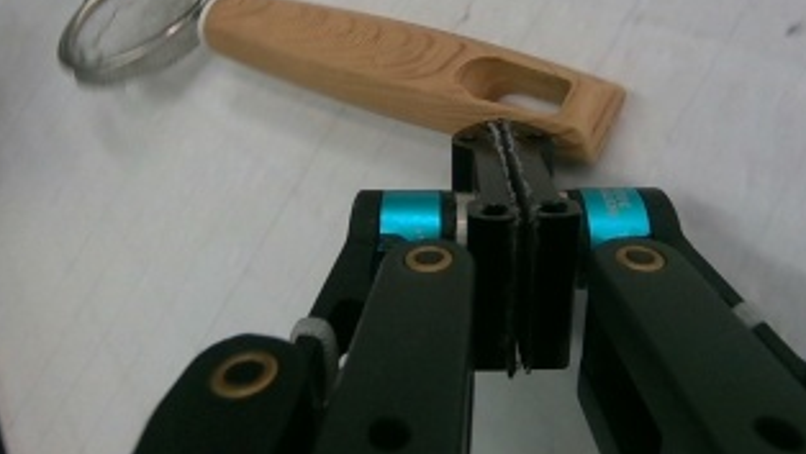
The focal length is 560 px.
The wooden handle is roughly 20 mm across.
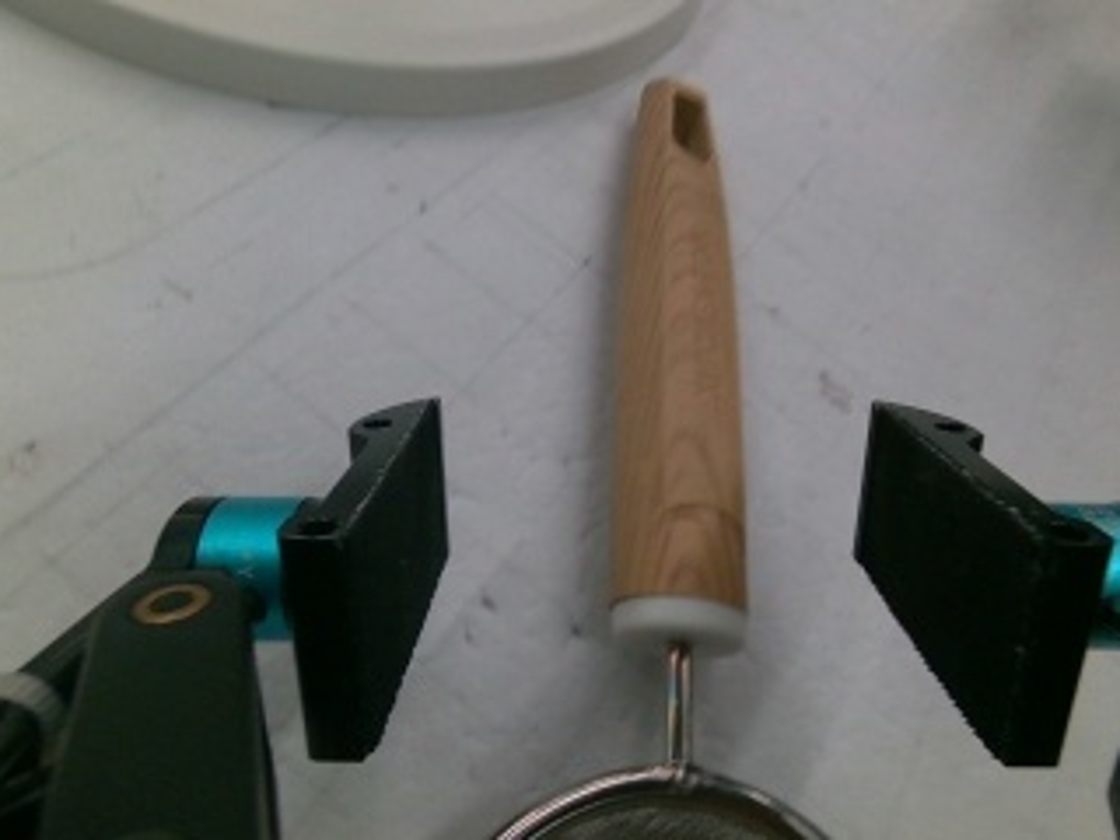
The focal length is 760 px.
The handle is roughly 19 mm across.
